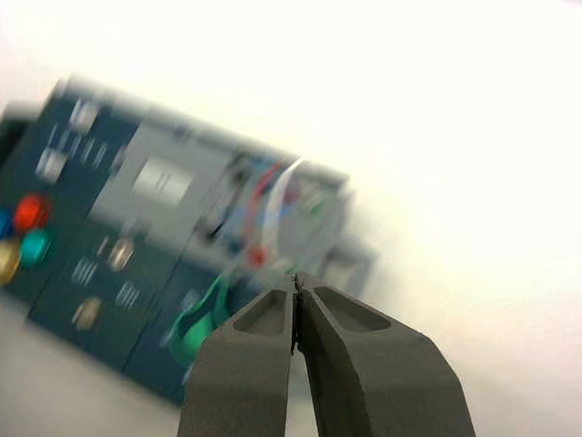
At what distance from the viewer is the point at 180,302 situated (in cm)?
30.6

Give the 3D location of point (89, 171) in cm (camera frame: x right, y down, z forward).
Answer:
(-18.7, -4.3, 35.0)

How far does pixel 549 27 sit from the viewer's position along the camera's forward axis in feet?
1.444

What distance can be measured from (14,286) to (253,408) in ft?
1.129

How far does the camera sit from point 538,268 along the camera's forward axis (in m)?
0.359

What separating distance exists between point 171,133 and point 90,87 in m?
0.219

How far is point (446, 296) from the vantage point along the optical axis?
0.358 meters

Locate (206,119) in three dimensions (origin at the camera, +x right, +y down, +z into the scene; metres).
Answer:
(-0.101, -0.118, 0.458)

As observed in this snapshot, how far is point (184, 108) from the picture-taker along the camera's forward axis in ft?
1.527

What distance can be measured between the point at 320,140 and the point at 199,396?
1.266ft

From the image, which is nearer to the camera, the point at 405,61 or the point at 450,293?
the point at 450,293

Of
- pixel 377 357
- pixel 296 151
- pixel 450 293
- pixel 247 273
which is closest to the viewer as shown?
pixel 377 357

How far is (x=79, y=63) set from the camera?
503 mm

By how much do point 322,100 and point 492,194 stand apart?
0.205m

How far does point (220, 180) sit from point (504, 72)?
1.089 feet

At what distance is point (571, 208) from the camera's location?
37.3 centimetres

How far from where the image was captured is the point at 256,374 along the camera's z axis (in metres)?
0.072

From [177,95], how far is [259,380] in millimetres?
460

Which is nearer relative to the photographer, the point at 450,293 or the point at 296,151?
the point at 450,293

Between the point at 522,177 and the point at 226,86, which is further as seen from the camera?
the point at 226,86

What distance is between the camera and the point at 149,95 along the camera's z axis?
0.476 m

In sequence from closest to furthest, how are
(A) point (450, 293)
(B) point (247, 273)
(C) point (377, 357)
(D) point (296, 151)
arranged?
(C) point (377, 357) → (B) point (247, 273) → (A) point (450, 293) → (D) point (296, 151)

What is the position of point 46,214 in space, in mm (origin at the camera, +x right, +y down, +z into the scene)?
(-221, -3, 340)
